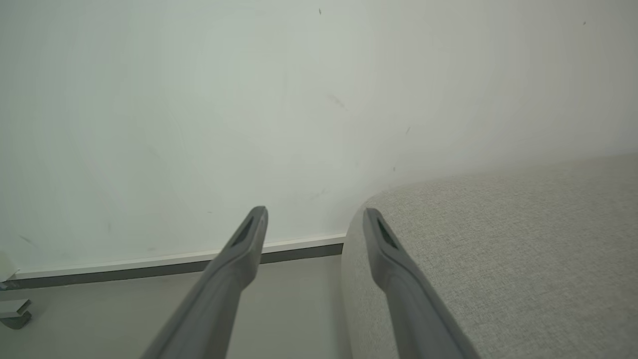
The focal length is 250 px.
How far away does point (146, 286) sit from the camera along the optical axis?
67.6 cm

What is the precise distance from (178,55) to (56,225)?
56.9 centimetres

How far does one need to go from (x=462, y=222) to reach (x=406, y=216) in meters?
0.060

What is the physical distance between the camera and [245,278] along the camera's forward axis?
86 millimetres

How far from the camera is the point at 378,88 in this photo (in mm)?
501

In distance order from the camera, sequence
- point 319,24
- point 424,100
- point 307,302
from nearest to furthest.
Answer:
point 319,24, point 424,100, point 307,302

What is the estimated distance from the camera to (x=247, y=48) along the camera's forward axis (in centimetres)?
45.1

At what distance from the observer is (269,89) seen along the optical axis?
1.607 feet

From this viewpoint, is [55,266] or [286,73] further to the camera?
[55,266]

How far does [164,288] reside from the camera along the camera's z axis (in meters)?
0.667

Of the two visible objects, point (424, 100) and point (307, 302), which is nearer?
point (424, 100)

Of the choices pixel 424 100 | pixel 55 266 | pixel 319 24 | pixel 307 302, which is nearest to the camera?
pixel 319 24

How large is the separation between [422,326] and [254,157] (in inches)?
21.33

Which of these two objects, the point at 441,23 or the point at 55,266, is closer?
the point at 441,23

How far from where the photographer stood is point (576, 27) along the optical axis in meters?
0.451

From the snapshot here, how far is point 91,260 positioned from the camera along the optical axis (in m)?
0.672

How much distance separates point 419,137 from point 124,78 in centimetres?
62.5

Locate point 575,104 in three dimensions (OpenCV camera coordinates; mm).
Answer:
(596, -220, 532)

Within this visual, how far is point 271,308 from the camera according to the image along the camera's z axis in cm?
59.2

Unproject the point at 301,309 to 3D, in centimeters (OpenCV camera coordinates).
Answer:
(-4.2, 26.5, 58.3)

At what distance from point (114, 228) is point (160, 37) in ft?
1.604

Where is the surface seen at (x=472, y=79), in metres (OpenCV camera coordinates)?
(0.322, -0.252, 0.500)

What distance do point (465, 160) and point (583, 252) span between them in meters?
0.451
